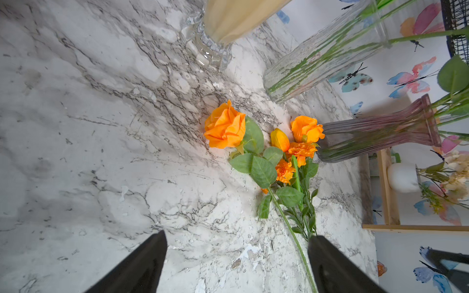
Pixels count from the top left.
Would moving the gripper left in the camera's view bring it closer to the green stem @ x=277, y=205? no
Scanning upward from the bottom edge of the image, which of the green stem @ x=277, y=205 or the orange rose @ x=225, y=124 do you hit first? the green stem
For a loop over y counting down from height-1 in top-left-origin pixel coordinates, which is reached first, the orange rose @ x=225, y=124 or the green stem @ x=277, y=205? the green stem
